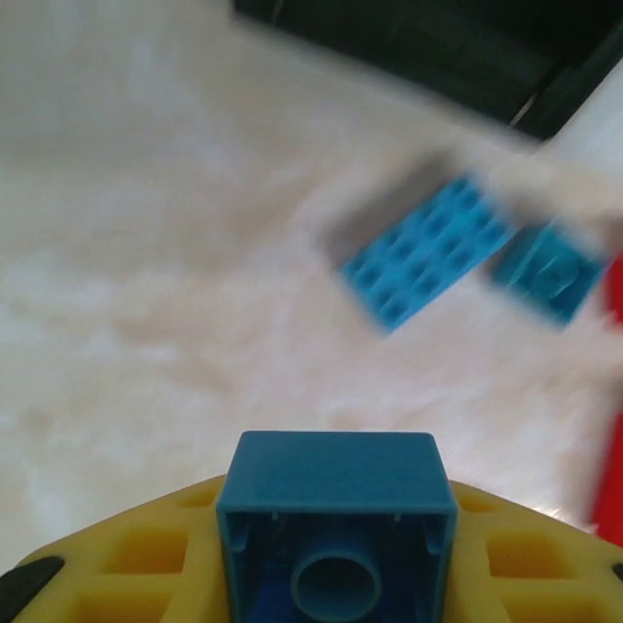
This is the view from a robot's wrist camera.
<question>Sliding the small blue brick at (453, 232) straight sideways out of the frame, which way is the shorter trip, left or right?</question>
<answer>right</answer>
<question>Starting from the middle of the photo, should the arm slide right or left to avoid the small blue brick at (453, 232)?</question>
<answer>left</answer>
